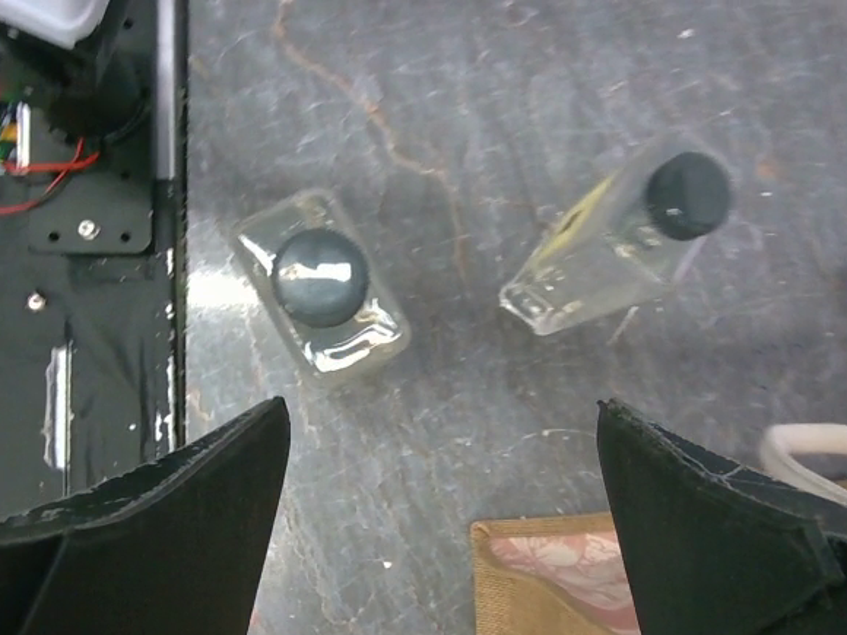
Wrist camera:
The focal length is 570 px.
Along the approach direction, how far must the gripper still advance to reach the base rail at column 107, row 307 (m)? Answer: Roughly 0.164 m.
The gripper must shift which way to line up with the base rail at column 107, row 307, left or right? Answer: Left.
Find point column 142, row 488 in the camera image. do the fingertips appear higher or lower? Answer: Higher.
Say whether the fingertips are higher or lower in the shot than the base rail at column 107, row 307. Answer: Lower.
